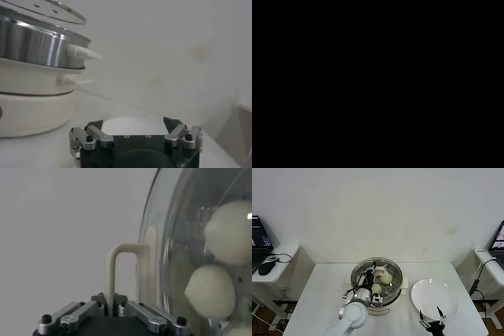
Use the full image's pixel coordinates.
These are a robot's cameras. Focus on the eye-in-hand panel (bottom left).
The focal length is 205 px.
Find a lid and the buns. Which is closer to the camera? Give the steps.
Lid: at (211, 225), depth: about 25.7 cm
Buns: at (236, 231), depth: about 21.6 cm
Comparison: 21.6 < 25.7
Answer: buns
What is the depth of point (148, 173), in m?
0.541
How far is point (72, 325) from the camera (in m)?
0.148
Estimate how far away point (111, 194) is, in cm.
53.2
